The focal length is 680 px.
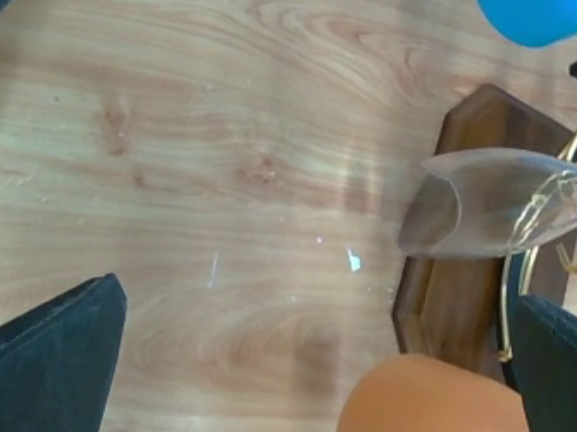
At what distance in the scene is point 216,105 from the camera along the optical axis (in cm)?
40.0

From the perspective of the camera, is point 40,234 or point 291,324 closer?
point 40,234

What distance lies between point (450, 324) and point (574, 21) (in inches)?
8.37

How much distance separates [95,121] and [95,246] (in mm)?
68

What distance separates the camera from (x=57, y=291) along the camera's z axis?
356 mm

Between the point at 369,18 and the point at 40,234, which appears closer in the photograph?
the point at 40,234

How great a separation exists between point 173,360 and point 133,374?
0.023 metres

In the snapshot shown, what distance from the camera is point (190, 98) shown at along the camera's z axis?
0.394 meters

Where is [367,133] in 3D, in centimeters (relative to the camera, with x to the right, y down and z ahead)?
(5.2, -5.4, 44.3)

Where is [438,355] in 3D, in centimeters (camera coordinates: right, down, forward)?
(9.9, 9.2, 44.1)

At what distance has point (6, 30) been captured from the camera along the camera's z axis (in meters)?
0.354

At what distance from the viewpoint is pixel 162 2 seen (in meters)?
0.390

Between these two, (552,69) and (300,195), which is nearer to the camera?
(300,195)

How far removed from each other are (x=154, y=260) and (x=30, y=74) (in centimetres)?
11.8

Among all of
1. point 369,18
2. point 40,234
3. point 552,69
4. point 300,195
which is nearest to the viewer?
point 40,234

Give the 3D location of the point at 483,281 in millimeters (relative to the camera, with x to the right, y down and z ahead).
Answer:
(135, 46, 462)

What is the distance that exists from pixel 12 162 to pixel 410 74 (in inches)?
10.26

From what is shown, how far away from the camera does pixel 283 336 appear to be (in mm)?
408

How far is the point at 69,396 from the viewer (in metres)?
0.121

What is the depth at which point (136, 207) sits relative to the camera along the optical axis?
0.377 meters

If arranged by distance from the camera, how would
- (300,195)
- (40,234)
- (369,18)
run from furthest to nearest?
(369,18) > (300,195) > (40,234)

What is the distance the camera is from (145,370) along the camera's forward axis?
1.222 feet

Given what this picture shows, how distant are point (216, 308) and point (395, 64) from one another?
20.5 centimetres
